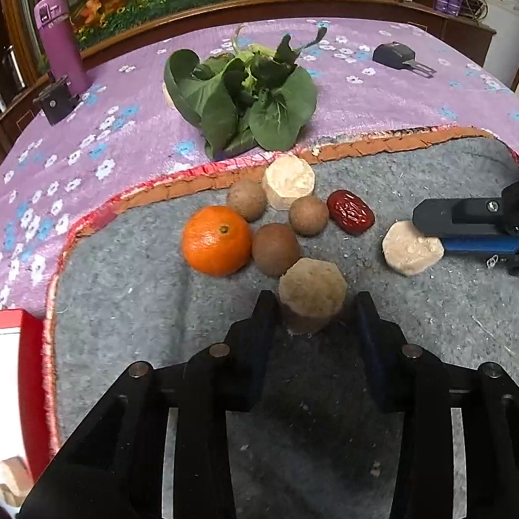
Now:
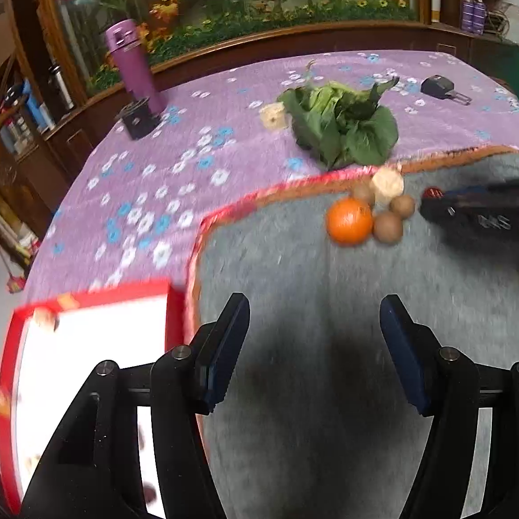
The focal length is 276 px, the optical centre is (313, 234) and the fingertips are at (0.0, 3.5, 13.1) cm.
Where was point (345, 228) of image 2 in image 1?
[202, 254]
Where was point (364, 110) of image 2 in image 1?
[272, 73]
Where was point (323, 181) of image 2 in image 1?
[195, 177]
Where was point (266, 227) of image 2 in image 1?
[122, 243]
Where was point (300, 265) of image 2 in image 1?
[152, 301]
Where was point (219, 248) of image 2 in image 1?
[74, 269]
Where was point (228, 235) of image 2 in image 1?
[82, 252]
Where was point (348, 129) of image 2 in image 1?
[254, 100]
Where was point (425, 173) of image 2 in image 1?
[354, 160]
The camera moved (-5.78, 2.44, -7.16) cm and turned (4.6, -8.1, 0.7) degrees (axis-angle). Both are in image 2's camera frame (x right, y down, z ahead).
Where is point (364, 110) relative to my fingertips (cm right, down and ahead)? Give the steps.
Same point in image 1: (272, 73)
Lens distortion: too large to triangulate
Depth ≈ 26.1 cm
Right of the camera ≈ 5.2 cm
Down from the camera ≈ -12.9 cm
From the fingertips = (right, down, depth) - fingertips = (5.2, -12.9, 26.1) - (0.0, 3.5, 13.1) = (5.2, -16.4, 13.0) cm
Would closing now pinch that exact spot? no
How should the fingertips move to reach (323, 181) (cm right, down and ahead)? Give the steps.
Same point in image 1: (195, 177)
Lens distortion: too large to triangulate
Depth ≈ 25.4 cm
Right of the camera = (x - centre x) × depth / focal length = (323 - 313) × 25.4 / 276 = 0.9 cm
Down from the camera = (y - centre y) × depth / focal length = (181 - 234) × 25.4 / 276 = -4.9 cm
From the fingertips = (right, down, depth) - fingertips = (0.9, -4.9, 25.4) - (0.0, 3.5, 13.1) = (0.9, -8.4, 12.3) cm
Would closing now pinch that exact spot? no
